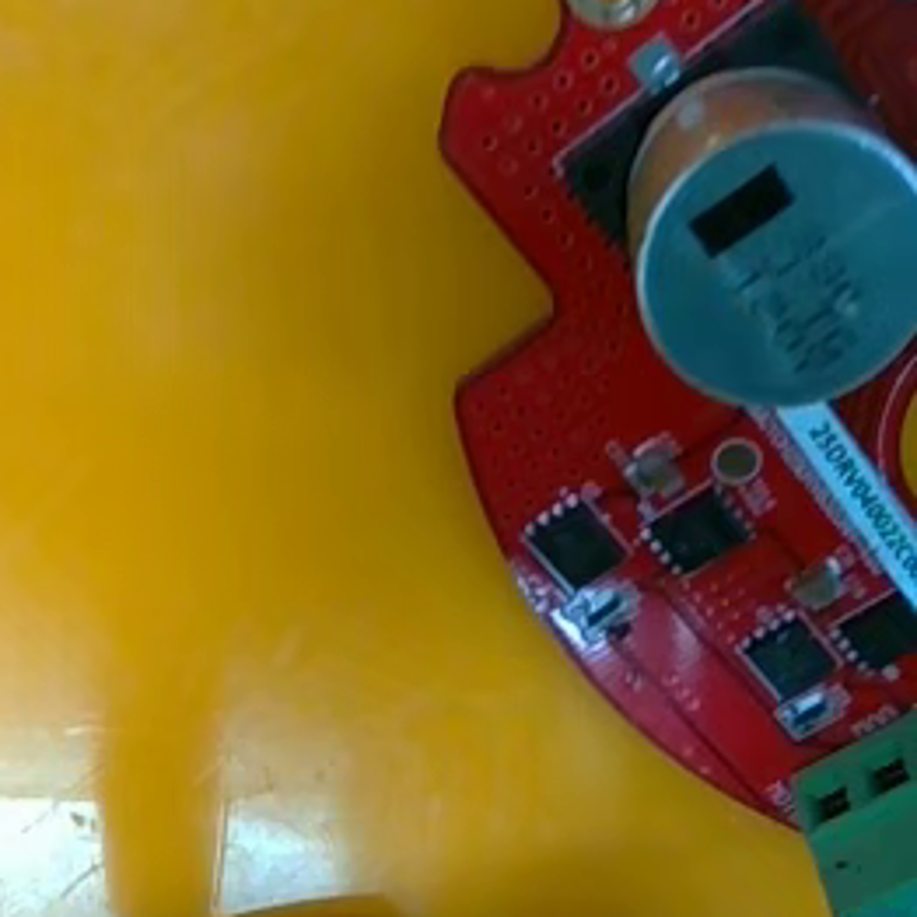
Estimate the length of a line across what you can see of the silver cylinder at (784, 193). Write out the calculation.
Actual size ~ 1.9 cm
Edges: (784, 71), (784, 404)
Size in the image = 404 - 71 = 333 px
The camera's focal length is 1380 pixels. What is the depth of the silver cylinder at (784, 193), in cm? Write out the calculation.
Distance = focal length * actual size / size in the image = 1380 * 1.9 / 333 = 7.9 cm
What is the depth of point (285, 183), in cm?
9.1
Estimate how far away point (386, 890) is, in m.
0.118
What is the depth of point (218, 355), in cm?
9.6
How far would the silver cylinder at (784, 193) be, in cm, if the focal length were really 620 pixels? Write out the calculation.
Distance = focal length * actual size / size in the image = 620 * 1.9 / 333 = 3.5 cm
